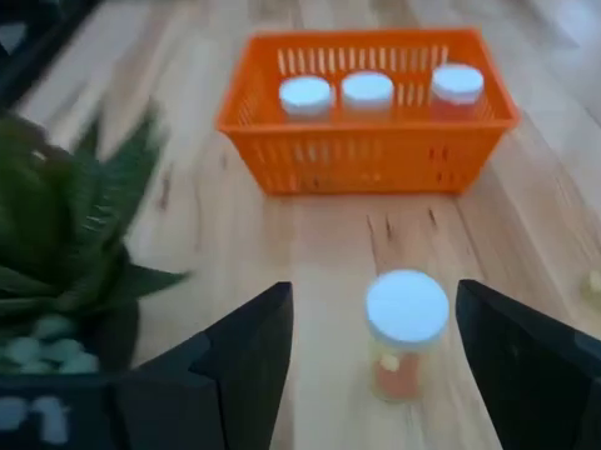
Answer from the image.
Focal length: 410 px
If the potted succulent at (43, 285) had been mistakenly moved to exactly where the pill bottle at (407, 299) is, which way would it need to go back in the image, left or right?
left
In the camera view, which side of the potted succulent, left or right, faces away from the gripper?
left
